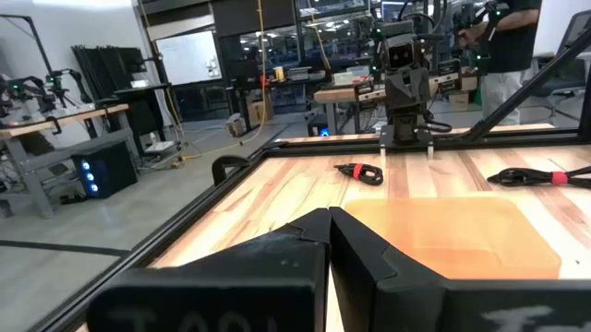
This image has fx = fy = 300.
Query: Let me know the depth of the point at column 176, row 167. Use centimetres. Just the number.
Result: 385.1
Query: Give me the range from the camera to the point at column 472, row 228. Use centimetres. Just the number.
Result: 35.5
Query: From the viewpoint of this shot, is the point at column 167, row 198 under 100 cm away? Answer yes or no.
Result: no
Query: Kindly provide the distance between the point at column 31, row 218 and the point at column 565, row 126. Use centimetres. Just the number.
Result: 403.6
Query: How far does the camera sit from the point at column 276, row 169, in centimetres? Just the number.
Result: 73.5
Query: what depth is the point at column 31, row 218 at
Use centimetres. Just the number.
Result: 295.9
